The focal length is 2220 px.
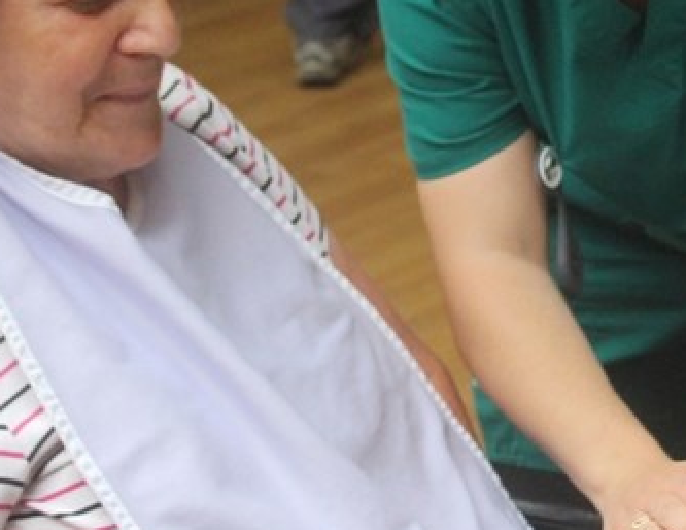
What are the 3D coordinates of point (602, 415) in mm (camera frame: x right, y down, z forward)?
(190, 110, 1626)

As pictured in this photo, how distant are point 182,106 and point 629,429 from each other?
49 cm

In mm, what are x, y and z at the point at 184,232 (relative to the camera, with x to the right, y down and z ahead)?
(-126, -26, 1757)

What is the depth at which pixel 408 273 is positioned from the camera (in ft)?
13.0

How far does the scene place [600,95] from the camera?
1.83 metres

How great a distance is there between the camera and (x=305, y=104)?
496 centimetres

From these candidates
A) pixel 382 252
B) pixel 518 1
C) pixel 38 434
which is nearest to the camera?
pixel 38 434

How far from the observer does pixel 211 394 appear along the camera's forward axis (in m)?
1.64

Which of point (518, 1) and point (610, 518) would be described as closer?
point (610, 518)

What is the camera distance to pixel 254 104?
196 inches

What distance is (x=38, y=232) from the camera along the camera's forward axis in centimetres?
161

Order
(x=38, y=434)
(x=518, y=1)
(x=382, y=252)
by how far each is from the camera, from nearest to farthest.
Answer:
(x=38, y=434)
(x=518, y=1)
(x=382, y=252)

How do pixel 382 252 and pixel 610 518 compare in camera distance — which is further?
pixel 382 252

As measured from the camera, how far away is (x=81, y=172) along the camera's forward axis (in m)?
1.67

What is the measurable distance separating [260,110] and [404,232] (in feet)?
2.85

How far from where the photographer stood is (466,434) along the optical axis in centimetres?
183

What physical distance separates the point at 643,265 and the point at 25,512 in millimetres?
696

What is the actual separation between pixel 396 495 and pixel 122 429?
0.91ft

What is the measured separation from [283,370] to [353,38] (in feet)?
11.5

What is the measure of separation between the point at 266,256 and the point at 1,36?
33 cm

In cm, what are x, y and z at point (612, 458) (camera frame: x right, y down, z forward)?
(19, 14, 158)

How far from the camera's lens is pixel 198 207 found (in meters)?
1.79

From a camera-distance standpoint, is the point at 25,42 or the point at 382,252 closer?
the point at 25,42
